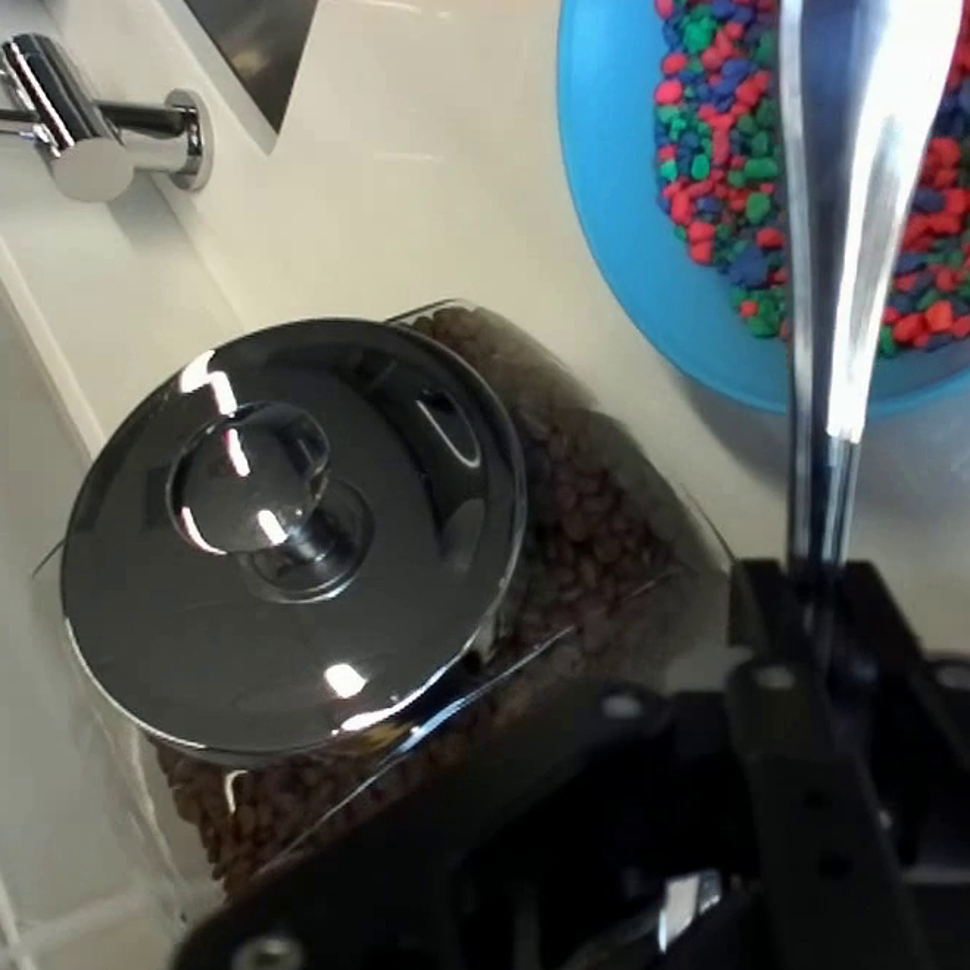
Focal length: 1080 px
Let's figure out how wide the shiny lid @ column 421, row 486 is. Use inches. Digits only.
5.0
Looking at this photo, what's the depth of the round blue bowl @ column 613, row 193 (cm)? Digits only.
31.7
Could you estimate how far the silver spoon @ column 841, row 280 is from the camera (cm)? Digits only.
13.5
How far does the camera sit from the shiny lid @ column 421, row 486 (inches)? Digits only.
11.4
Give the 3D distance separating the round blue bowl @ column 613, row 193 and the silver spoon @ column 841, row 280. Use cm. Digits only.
19.7
